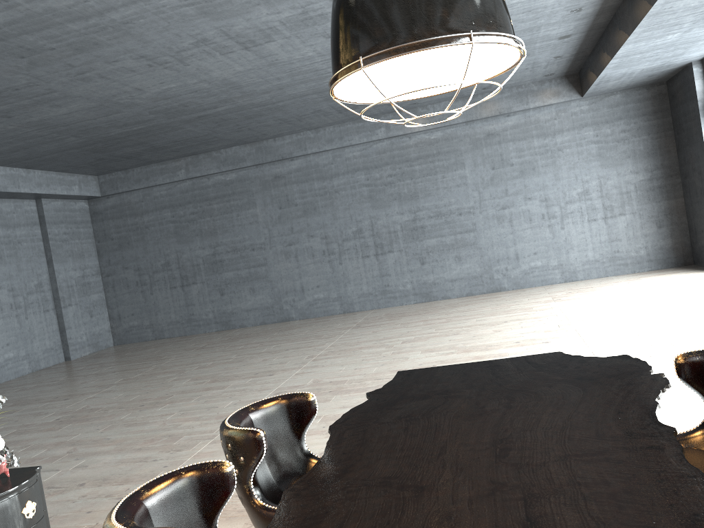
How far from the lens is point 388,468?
2.05 metres

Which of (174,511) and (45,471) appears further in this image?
(45,471)

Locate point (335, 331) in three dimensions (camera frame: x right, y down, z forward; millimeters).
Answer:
(-326, 1419, 11817)

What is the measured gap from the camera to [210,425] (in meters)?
6.49

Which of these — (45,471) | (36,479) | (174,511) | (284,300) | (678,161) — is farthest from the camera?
(284,300)

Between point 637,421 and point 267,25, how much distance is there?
635cm

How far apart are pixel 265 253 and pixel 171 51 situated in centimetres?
762

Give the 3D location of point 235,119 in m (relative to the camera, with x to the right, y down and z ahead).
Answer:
(-2.23, -2.65, 11.68)

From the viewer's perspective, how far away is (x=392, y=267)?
46.0 ft

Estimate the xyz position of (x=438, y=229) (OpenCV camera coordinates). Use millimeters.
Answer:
(1942, -643, 13723)

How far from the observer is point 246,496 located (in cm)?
221

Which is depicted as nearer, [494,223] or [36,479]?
[36,479]

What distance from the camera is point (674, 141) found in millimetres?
12534

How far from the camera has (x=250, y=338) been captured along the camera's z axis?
12.8m

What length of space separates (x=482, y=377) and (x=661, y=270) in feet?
36.7

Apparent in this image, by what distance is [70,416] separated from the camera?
8.08m

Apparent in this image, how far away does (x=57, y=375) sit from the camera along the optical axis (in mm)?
12199

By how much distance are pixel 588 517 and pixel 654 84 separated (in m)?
13.1

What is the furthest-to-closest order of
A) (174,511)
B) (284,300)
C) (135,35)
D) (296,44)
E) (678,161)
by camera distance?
(284,300) > (678,161) > (296,44) > (135,35) > (174,511)

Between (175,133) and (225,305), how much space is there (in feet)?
15.4

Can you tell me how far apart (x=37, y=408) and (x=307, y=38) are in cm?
663

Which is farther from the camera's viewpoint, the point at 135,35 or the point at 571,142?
the point at 571,142

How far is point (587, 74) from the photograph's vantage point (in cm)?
1179
